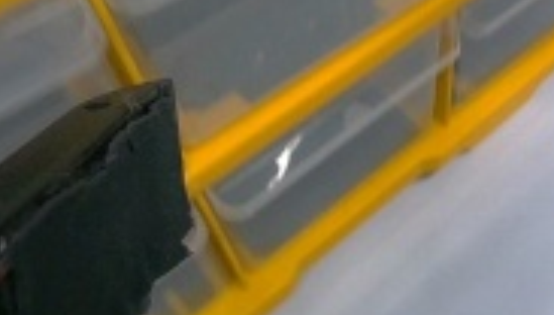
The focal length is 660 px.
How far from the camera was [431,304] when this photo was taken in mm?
298

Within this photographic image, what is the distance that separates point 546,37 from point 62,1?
0.868 feet

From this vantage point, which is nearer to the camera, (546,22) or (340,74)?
(340,74)

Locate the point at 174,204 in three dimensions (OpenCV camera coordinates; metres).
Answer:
(-0.014, 0.006, 0.097)

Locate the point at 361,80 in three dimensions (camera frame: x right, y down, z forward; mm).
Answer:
(31, -28, 238)

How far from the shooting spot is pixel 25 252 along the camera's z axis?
0.233ft

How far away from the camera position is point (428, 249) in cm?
31.1

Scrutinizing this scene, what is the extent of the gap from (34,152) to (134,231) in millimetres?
15

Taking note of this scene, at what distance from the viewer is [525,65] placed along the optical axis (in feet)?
1.076

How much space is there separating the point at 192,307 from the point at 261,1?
5.61 inches

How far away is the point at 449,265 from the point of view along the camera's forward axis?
1.002ft

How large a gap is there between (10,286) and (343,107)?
0.177m

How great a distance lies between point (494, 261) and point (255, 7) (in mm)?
182

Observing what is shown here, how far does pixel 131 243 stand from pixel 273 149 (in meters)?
0.142

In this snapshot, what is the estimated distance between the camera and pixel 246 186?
22.9 cm

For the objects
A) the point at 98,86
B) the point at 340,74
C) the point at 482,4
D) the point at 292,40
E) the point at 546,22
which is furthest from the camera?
the point at 546,22

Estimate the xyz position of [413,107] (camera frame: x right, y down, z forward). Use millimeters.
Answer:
(61, -22, 290)

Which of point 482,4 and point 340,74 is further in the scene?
point 482,4

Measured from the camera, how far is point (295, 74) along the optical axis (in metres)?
0.221

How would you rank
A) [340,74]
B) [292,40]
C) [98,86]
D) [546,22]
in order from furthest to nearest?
[546,22] → [340,74] → [292,40] → [98,86]

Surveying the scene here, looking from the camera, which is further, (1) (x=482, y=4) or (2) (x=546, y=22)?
(2) (x=546, y=22)

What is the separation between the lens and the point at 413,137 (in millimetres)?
311

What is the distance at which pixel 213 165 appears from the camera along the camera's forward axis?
217mm
